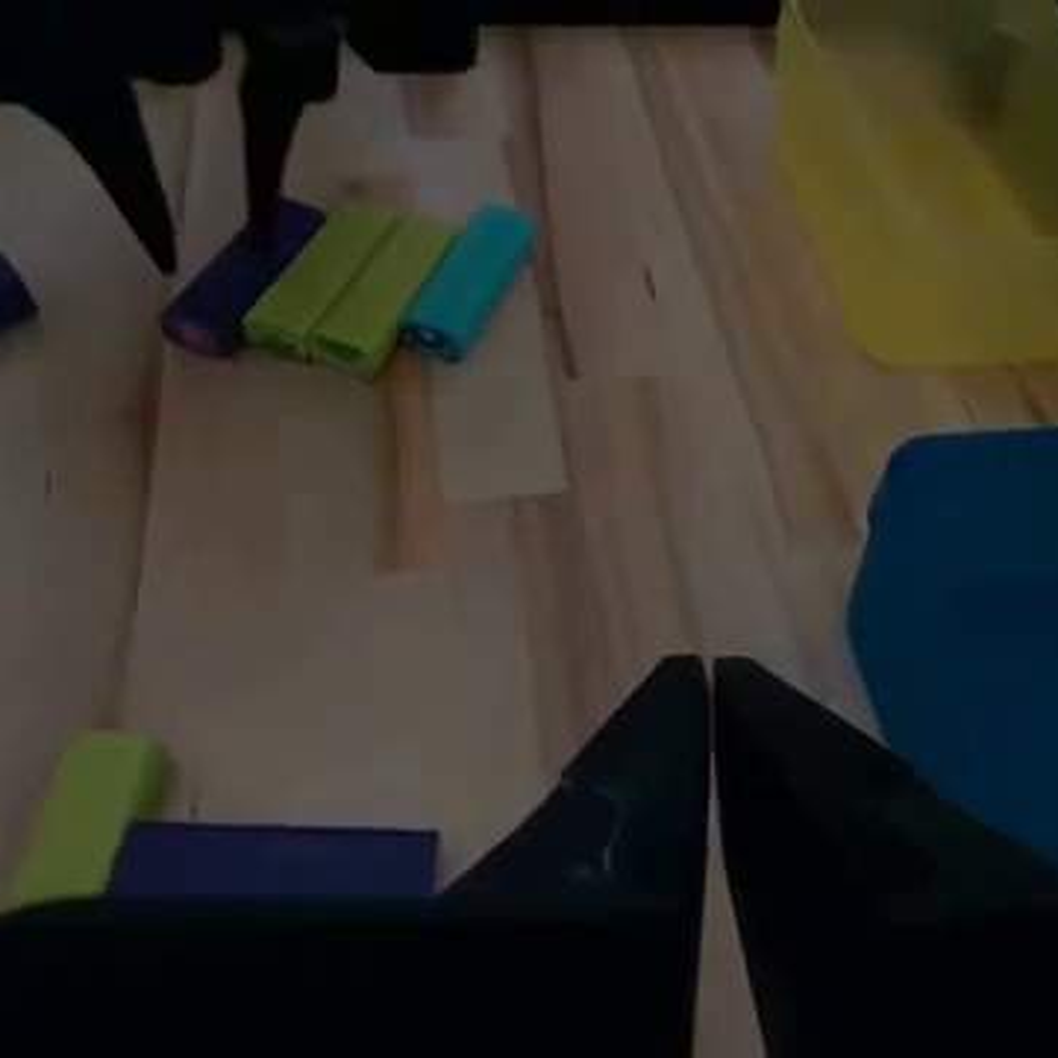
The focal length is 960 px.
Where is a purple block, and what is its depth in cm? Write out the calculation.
Location: (180, 856)
Edge pixels: (116, 859), (436, 859)
Size in pixels = 436 − 116 = 320 px
Actual size ≈ 7.6 cm
Depth = focal length × actual size ÷ size in pixels = 960 × 7.6 ÷ 320 = 22.8 cm
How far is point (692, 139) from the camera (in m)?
0.45
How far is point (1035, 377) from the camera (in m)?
0.38
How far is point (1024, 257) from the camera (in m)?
0.33
